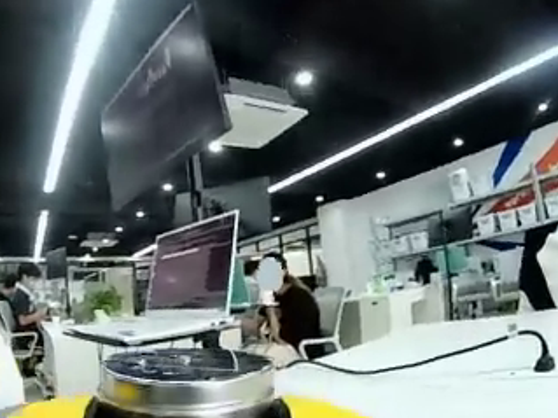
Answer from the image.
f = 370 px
Question: Can you tell how far pixel (x=60, y=212) is from the camera?
Answer: 5.58 m from the camera.

Question: Could you check which is nearer to the camera, pixel (x=34, y=2) or pixel (x=474, y=202)?
Answer: Pixel (x=34, y=2), by the look of it.

Question: how far pixel (x=34, y=2) from pixel (x=60, y=212)
Answer: approx 4.47 m

Question: Find the distance between pixel (x=364, y=203) and pixel (x=51, y=51).
Answer: Roughly 4.99 m.

Question: Tell me the distance between the camera and pixel (x=459, y=27).
Answer: I'd say 2.98 m.

